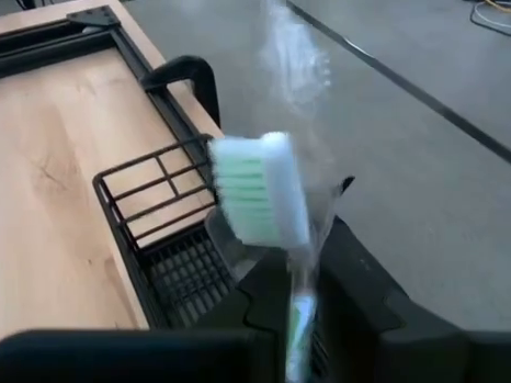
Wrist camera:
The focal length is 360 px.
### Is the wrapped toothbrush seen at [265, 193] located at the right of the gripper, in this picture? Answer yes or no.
no

